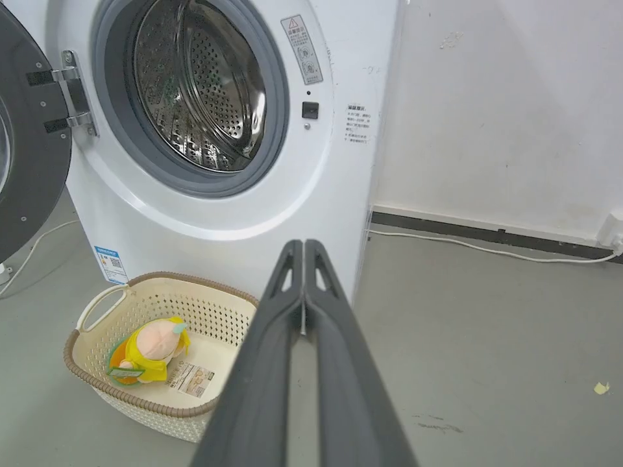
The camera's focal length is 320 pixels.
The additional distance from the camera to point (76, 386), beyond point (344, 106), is 0.176m.
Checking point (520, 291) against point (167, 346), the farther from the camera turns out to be point (520, 291).
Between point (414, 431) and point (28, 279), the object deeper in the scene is point (28, 279).
